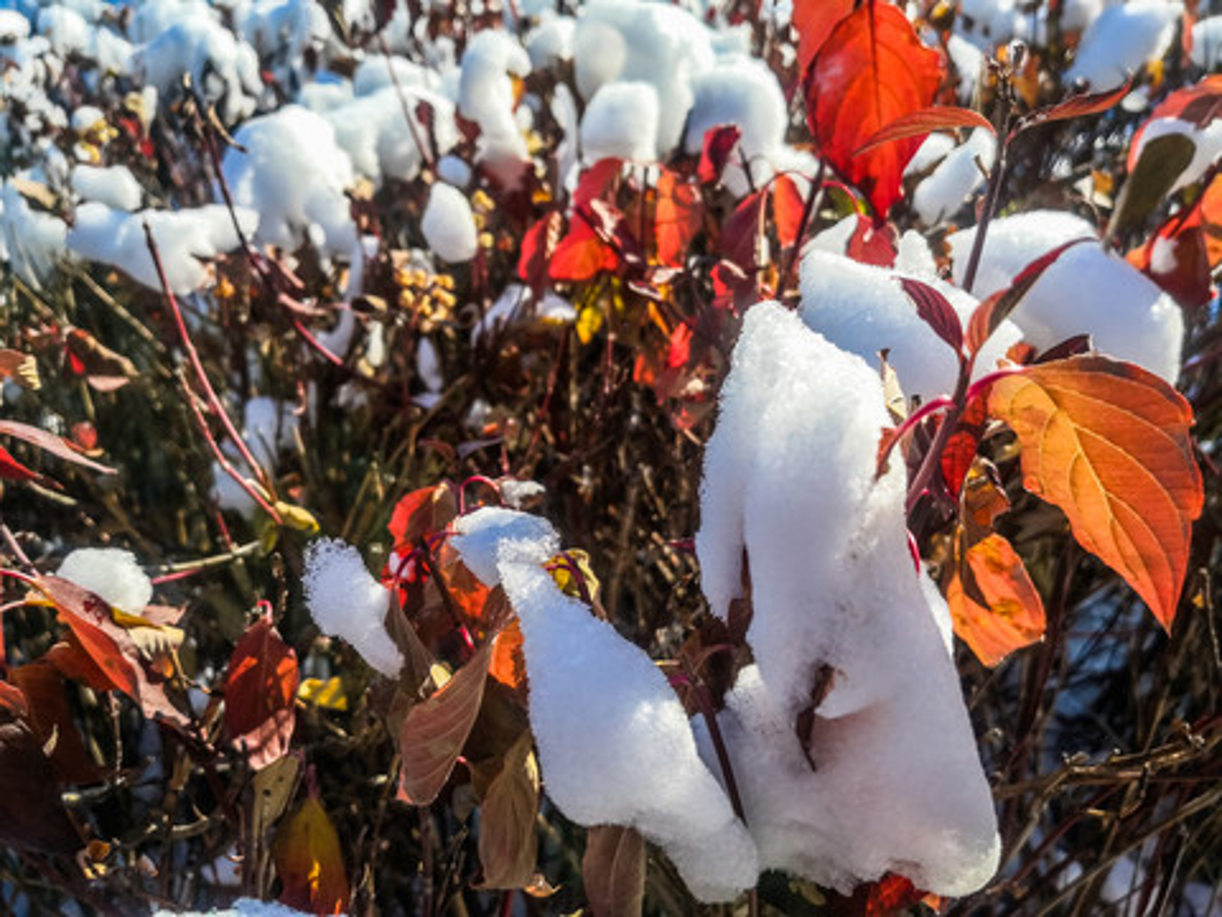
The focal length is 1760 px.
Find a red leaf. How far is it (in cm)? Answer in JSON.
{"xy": [441, 729], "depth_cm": 55.1}
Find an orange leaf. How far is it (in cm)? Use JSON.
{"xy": [1111, 464], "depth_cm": 50.3}
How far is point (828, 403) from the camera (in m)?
0.489
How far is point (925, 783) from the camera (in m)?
0.502
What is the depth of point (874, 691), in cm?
49.7
